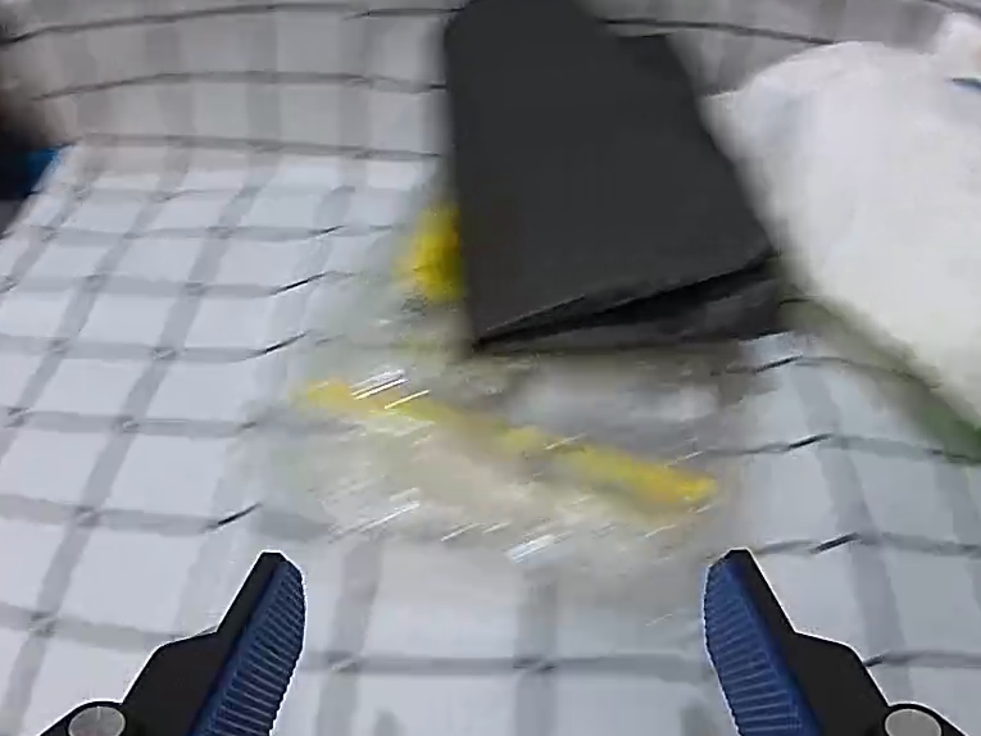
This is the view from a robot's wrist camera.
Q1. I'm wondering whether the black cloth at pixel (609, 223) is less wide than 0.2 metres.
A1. yep

